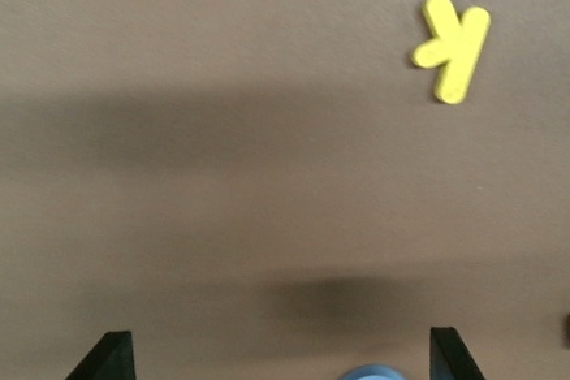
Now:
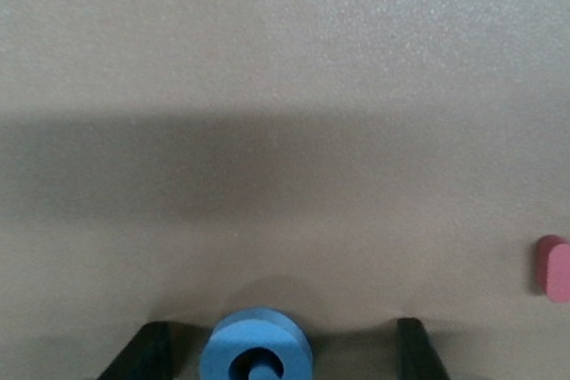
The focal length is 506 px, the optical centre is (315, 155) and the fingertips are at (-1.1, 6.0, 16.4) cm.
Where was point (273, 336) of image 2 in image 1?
out of view
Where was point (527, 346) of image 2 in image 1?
out of view
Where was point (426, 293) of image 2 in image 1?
[490, 350]
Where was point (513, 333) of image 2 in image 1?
[554, 378]
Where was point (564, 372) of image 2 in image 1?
out of view
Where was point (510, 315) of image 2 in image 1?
[552, 366]
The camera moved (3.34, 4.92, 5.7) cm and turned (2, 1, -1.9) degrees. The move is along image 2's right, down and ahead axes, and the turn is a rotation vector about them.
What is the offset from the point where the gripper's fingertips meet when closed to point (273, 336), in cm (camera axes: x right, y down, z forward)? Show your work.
Match in image 1: out of view, so can't triangulate
Depth by eye ≈ 13.7 cm
Right of the camera = (x - centre x) · depth / focal length = (273 - 315) · 13.7 / 506 = -1.1 cm
Down from the camera = (y - centre y) · depth / focal length = (336 - 155) · 13.7 / 506 = 4.9 cm
From the fingertips = (right, down, depth) - fingertips = (-1.1, 4.9, 13.7) - (-1.1, 6.0, 16.4) = (0.0, -1.1, -2.7) cm
Between the fingers? maybe
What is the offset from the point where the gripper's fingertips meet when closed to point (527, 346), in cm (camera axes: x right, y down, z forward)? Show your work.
Match in image 1: out of view, so can't triangulate
Depth by eye ≈ 14.7 cm
Right of the camera = (x - centre x) · depth / focal length = (527 - 315) · 14.7 / 506 = 6.2 cm
Down from the camera = (y - centre y) · depth / focal length = (346 - 155) · 14.7 / 506 = 5.5 cm
From the fingertips = (right, down, depth) - fingertips = (6.2, 5.5, 14.7) - (-1.1, 6.0, 16.4) = (7.3, -0.5, -1.7) cm
Between the fingers? no
